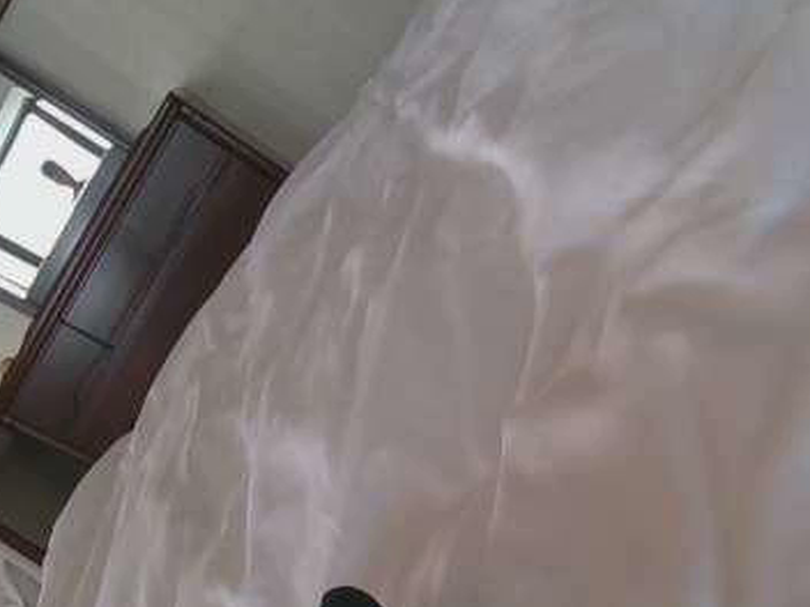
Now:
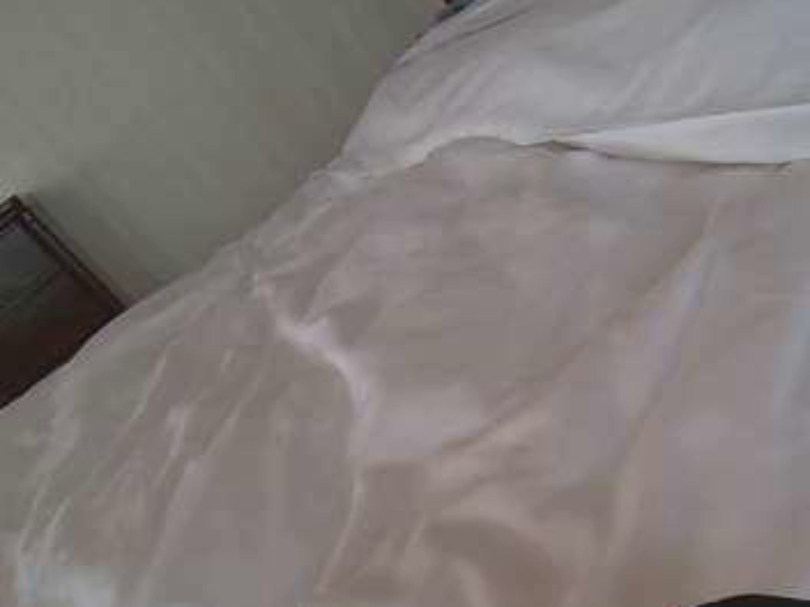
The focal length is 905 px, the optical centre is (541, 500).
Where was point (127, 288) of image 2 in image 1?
[290, 156]
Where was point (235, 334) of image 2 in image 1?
[391, 164]
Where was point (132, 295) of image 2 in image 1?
[294, 160]
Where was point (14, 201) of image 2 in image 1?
[172, 98]
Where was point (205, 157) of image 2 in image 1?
out of view
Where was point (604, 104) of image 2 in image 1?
out of view
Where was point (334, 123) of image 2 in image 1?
out of view
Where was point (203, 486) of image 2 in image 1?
[386, 322]
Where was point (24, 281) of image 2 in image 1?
[201, 175]
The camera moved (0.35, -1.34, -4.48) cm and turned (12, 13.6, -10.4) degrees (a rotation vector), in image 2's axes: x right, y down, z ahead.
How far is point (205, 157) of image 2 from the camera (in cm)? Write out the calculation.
In image 1: out of view, so can't triangulate
Depth ≈ 303.3 cm
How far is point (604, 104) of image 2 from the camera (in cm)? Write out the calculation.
In image 1: out of view, so can't triangulate
Depth ≈ 58.2 cm
